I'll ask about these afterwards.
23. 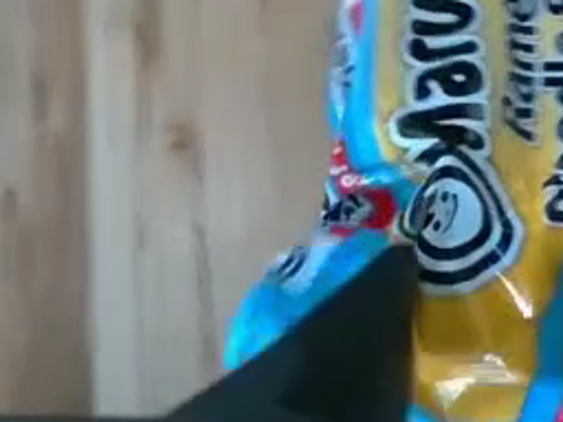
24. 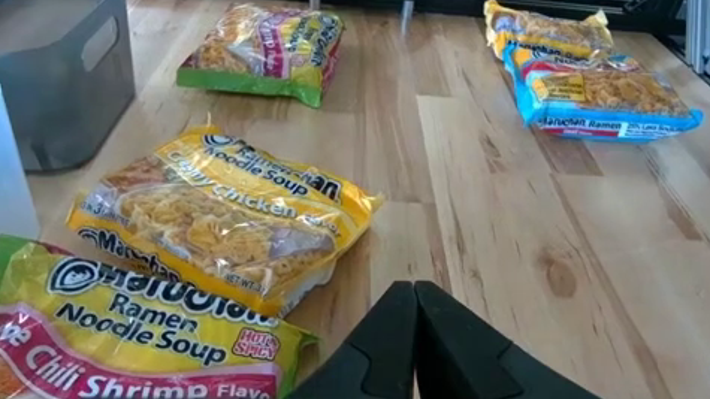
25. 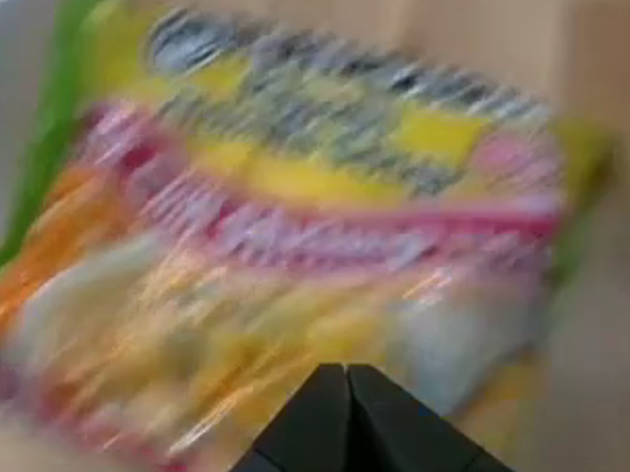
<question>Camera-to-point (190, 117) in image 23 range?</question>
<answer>5.4 inches, roughly.</answer>
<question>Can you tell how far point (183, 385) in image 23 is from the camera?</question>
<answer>4.8 inches, roughly.</answer>
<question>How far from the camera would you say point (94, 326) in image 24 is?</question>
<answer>7.5 inches from the camera.</answer>
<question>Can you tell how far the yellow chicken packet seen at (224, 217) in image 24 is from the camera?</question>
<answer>Approximately 9.6 inches.</answer>
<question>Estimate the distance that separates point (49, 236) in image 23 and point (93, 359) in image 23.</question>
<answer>Around 0.8 inches, point to point.</answer>
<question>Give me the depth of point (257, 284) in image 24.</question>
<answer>8.6 inches.</answer>
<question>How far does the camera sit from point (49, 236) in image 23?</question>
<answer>Approximately 5.0 inches.</answer>
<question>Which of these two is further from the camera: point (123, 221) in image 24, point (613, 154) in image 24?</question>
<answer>Point (613, 154) in image 24 is deeper.</answer>
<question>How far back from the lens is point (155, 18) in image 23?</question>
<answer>Estimated at 5.6 inches.</answer>
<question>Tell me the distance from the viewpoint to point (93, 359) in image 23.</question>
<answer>Its depth is about 4.8 inches.</answer>
